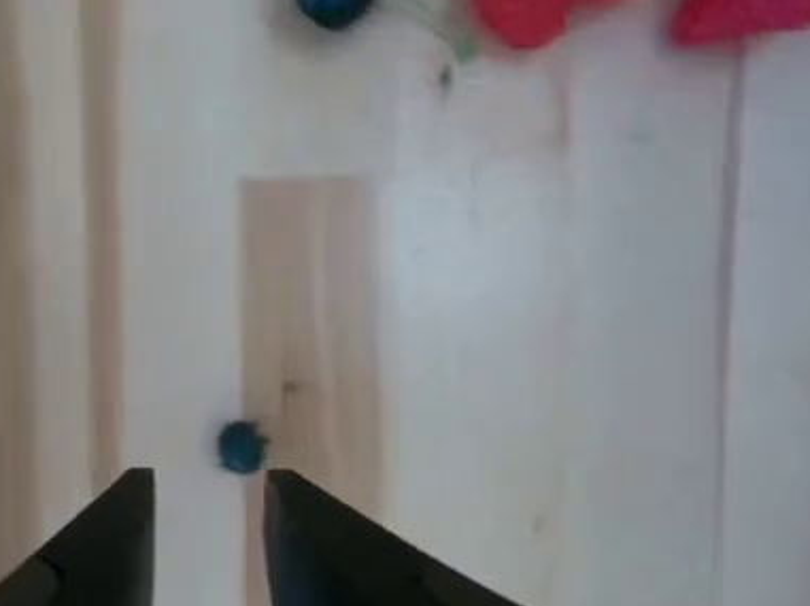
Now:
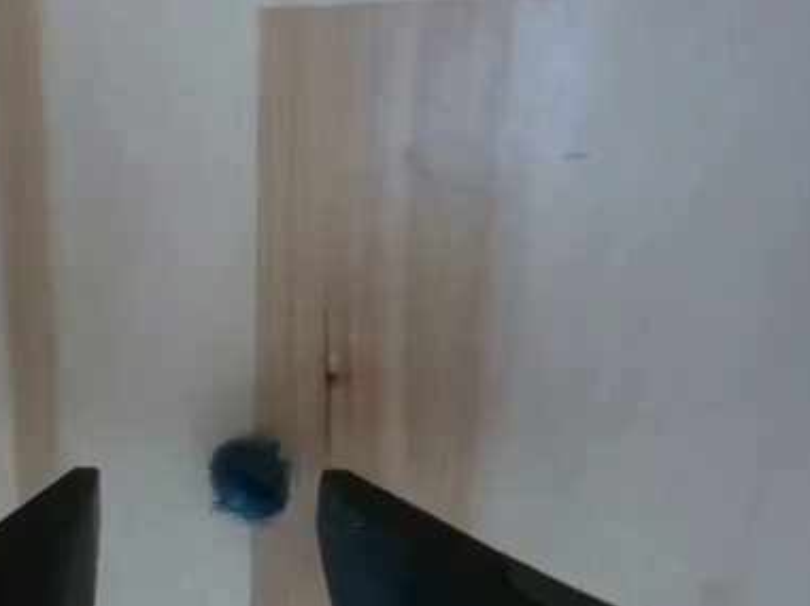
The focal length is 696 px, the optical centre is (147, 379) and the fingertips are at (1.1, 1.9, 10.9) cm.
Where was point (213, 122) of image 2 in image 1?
[214, 245]
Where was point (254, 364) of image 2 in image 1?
[240, 379]
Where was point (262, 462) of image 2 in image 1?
[247, 437]
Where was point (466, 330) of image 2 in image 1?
[370, 361]
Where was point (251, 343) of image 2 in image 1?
[238, 367]
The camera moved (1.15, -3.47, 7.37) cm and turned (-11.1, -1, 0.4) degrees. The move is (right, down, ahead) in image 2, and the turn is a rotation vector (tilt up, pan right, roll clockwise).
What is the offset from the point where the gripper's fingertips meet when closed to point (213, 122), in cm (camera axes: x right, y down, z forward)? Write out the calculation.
Match in image 1: (214, 245)
Lens distortion: small, but the shift is too small to rely on once the turn is undone
Depth ≈ 11.0 cm
Right of the camera = (x − centre x) × depth ÷ focal length = (213 − 147) × 11.0 ÷ 696 = 1.0 cm
Down from the camera = (y − centre y) × depth ÷ focal length = (122 − 379) × 11.0 ÷ 696 = -4.1 cm
From the fingertips = (right, down, depth) − fingertips = (1.0, -4.1, 11.0) − (1.1, 1.9, 10.9) = (-0.1, -6.0, 0.1) cm
If I closed now, would that point be between the fingertips? no
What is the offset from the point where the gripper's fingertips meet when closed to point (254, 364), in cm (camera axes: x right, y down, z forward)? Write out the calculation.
Match in image 1: (240, 379)
Lens distortion: small
Corrected for the turn = (240, 379) rotated by (11.1, 1, -0.4) degrees = (254, 242)
Shift in y = 242 − 364 = -122 px
Pixels from centre = 242 − 379 = -137 px
Depth = (focal length × move down − pixels from centre × move ahead) ÷ shift = (696 × (-3.47) − (-137) × 7.37) ÷ (-122) = (-2415.12 − (-1009.69)) ÷ (-122) = -1405.43 ÷ (-122) = 11.5 cm
Right of the camera = (x − centre x) × depth ÷ focal length = (254 − 147) × 11.5 ÷ 696 = 1.8 cm
Down from the camera = (y − centre y) × depth ÷ focal length = (364 − 379) × 11.5 ÷ 696 = -0.2 cm
From the fingertips = (right, down, depth) − fingertips = (1.8, -0.2, 11.5) − (1.1, 1.9, 10.9) = (0.7, -2.1, 0.6) cm
If I closed now, would that point be between the fingertips? maybe
